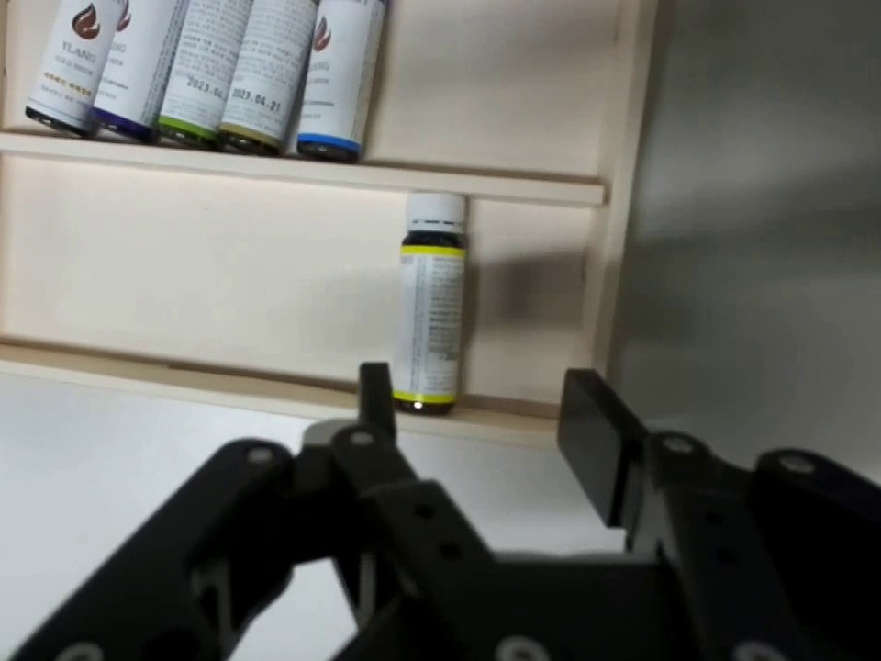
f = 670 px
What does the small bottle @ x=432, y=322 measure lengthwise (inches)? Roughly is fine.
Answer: 3 in
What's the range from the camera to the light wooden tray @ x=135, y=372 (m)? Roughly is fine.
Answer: 0.27 m
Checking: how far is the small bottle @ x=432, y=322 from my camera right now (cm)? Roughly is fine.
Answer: 25 cm
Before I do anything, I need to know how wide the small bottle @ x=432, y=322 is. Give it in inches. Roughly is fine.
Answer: 1 in
